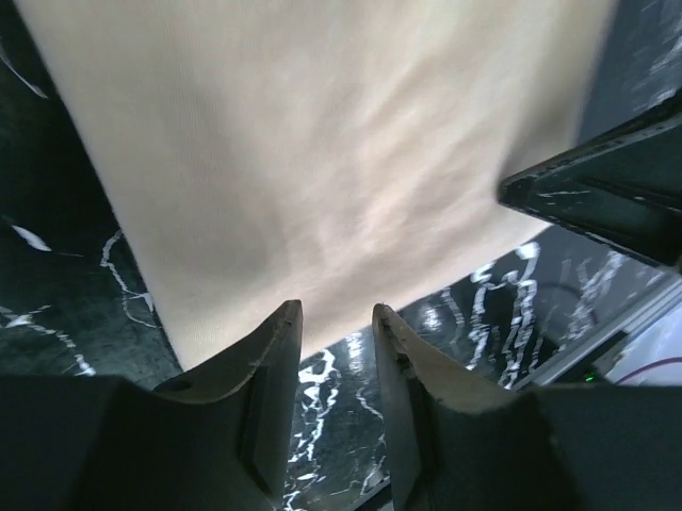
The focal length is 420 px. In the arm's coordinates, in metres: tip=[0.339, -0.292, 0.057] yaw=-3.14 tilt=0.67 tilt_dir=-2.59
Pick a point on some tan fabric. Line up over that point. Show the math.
Tan fabric: at (311, 151)
Spot straight below the gripper: (287, 266)
Gap right in the picture: about 0.011 m
Gap up in the picture: about 0.048 m
Picture right, in the arm's axes = (cos(yaw), sin(yaw)) = (cos(-3.14), sin(-3.14)) = (-1.000, -0.002)
Picture up, in the arm's axes = (-sin(yaw), cos(yaw)) = (0.002, -1.000)
Move = gap right * picture right + gap up * picture up = 0.011 * (-1.000, -0.002) + 0.048 * (0.002, -1.000) = (-0.011, -0.048) m
Target = tip + move = (0.339, -0.292) + (-0.011, -0.048) = (0.328, -0.340) m
Length of the move = sqrt((-0.011)^2 + (-0.048)^2) = 0.049 m
Lined up before moving (within 0.02 m)? 0.049 >= 0.02, so no
